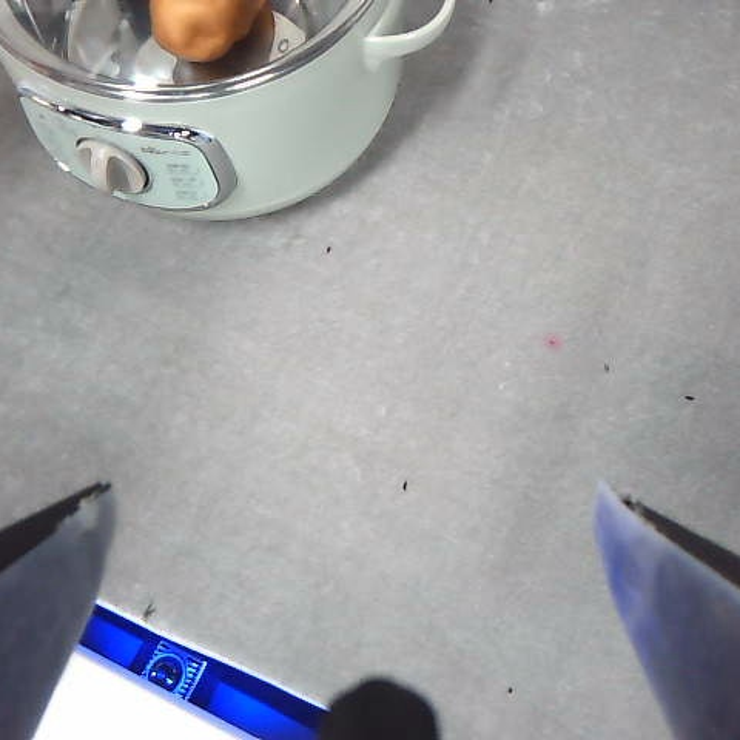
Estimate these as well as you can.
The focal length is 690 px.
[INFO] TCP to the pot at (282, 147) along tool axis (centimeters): 29.8
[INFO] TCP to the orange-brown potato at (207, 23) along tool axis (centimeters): 32.2
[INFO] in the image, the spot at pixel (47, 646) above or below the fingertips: below
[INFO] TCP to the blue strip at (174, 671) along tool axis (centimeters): 18.7
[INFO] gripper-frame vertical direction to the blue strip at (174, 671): down
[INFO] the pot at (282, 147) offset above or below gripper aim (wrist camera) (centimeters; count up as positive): 4.6
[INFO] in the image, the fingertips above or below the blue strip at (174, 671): above
